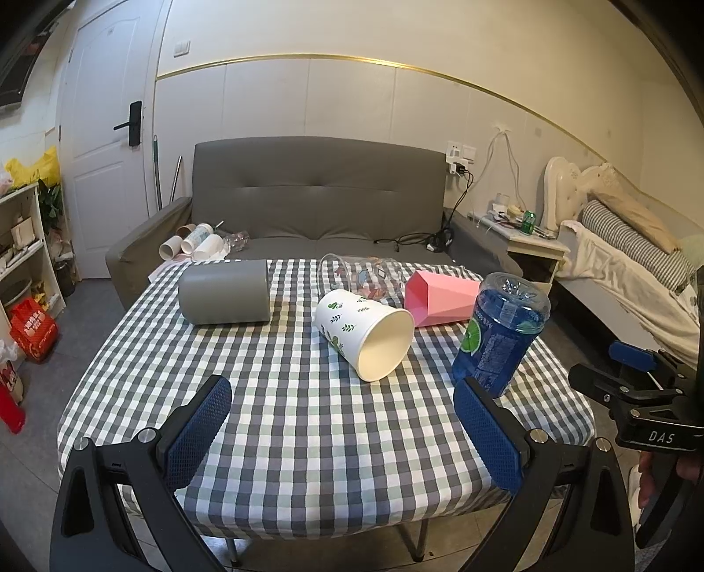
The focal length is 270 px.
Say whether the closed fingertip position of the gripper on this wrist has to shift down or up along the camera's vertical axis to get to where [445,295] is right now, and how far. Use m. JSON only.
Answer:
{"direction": "up", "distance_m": 0.042}

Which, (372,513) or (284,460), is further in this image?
(284,460)

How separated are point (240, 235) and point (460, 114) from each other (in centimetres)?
118.4

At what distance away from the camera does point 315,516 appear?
136 millimetres

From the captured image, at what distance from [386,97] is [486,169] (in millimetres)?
641

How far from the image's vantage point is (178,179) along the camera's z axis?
1077 millimetres

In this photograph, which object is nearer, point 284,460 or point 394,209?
point 284,460

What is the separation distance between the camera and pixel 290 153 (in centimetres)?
101.2

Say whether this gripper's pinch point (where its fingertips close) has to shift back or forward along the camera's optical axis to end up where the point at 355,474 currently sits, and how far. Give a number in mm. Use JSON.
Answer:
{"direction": "forward", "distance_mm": 36}

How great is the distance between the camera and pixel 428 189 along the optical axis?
3.647ft

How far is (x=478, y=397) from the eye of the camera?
0.087 metres

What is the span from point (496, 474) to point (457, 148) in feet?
4.702

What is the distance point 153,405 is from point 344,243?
99.0cm

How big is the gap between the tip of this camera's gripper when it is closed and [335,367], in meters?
0.132

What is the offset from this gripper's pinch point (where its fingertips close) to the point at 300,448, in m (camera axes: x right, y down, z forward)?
(-0.031, 0.075, 0.051)

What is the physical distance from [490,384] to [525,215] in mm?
1171

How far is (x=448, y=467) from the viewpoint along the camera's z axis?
17.0 centimetres

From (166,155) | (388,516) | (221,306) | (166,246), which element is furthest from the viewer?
(166,155)

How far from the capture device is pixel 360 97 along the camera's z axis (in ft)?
3.172

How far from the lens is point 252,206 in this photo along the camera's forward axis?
1.075 m

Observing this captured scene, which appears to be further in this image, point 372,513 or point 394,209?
point 394,209

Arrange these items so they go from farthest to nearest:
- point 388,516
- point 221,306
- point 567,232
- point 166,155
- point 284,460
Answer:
1. point 567,232
2. point 166,155
3. point 221,306
4. point 284,460
5. point 388,516

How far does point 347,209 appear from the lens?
3.662 feet

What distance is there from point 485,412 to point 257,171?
3.909 ft

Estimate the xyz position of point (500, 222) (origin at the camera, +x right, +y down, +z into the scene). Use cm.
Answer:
(76.6, -38.5, 111.3)

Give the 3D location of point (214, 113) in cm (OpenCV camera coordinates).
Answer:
(-59.7, -87.7, 93.4)

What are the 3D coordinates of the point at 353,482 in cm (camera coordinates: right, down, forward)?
(0.8, 12.7, 16.0)
